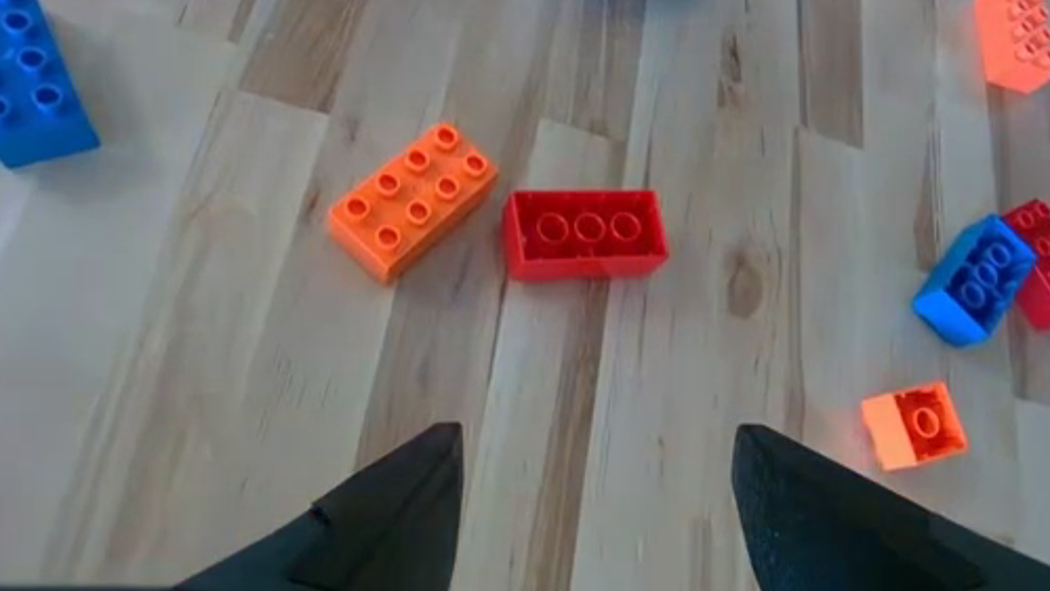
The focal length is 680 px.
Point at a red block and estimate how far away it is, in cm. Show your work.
Location: (573, 232)
Opposite edges: (503, 236), (663, 236)
Apparent size = 663 - 503 = 160 px
Physical size ≈ 6.8 cm
Distance from the camera = focal length * physical size / apparent size = 680 * 6.8 / 160 = 28.9 cm
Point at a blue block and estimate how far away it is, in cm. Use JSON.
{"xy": [30, 120], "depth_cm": 23.4}
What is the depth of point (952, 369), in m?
0.339
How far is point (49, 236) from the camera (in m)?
0.245
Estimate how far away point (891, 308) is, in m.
0.340
